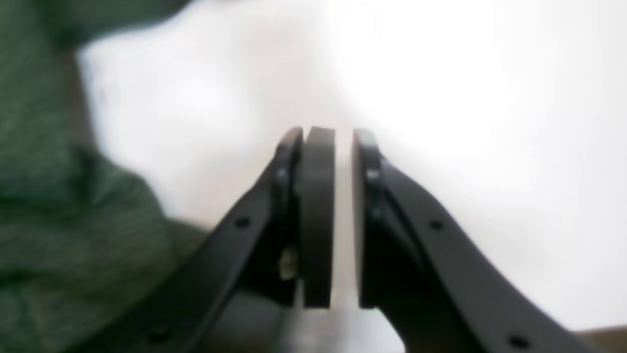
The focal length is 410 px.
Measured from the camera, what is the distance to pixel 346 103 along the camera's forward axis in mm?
141

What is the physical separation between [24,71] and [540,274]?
196 mm

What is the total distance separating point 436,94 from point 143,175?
0.102 m

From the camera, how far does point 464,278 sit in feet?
0.216

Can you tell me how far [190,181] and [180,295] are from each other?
0.255ft

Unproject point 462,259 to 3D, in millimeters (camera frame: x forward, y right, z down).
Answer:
(71, 26, 15)

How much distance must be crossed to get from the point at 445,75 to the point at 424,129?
19mm

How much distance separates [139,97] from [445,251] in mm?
105

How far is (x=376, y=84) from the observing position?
5.51 inches

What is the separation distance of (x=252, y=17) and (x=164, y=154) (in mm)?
52

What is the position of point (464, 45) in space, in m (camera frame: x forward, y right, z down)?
(0.137, 0.051, -0.044)

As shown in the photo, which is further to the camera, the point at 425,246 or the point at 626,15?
the point at 626,15

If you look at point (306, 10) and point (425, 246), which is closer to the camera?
point (425, 246)

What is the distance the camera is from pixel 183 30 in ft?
0.436

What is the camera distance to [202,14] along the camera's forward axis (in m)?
0.133

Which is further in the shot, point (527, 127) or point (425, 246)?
point (527, 127)

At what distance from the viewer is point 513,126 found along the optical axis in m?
0.145

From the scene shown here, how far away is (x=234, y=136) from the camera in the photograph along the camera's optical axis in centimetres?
14.1

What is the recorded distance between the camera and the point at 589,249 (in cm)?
15.9

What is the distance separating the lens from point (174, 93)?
135 millimetres

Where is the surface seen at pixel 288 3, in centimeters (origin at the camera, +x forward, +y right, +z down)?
(13.3, -0.8, -5.5)
